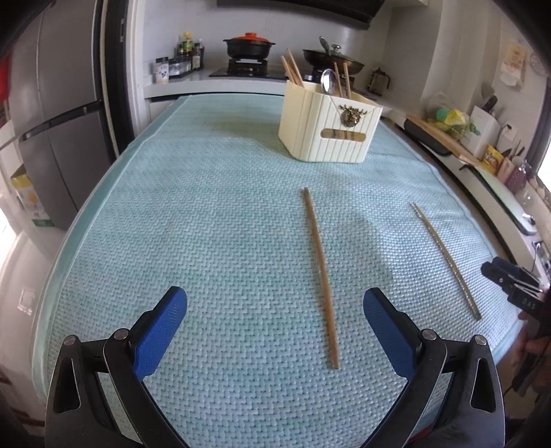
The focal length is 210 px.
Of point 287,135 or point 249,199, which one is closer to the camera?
point 249,199

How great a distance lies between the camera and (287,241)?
0.753 ft

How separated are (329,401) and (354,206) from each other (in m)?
0.244

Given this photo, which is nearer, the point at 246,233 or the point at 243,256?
the point at 243,256

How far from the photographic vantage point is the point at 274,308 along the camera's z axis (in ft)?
0.575

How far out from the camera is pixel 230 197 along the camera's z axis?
26.9cm

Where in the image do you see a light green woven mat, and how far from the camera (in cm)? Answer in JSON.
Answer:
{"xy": [213, 213], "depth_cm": 24.6}

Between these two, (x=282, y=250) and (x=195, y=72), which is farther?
(x=195, y=72)

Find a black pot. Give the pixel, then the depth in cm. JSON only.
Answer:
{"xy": [249, 46], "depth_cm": 68.4}

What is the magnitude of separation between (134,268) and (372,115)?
1.355 feet

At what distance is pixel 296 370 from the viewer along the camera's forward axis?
139mm

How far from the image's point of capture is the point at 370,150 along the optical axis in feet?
1.476

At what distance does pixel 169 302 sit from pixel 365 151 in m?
0.405

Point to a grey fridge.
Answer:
[59, 113]

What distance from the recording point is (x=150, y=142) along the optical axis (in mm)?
357

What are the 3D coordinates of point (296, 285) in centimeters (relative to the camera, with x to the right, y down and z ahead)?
(2.2, 5.4, 19.4)

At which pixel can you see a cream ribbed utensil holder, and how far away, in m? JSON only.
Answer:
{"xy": [328, 129], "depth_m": 0.314}

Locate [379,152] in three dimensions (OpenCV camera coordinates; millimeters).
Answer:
(261, -187, 456)

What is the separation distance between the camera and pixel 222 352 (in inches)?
5.64

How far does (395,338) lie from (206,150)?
0.375 metres

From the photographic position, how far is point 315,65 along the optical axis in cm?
80.2
